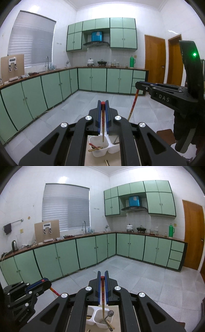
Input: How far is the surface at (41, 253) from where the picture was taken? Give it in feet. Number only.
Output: 3.5
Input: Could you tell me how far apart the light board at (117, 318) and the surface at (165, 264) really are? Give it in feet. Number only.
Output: 6.4
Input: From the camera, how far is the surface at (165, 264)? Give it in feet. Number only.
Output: 5.0
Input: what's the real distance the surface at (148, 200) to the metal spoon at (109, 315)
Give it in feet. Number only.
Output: 7.7
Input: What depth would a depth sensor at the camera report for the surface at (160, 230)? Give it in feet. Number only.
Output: 5.9
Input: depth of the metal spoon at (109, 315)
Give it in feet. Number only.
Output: 0.8
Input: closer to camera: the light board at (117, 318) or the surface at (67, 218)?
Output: light board at (117, 318)
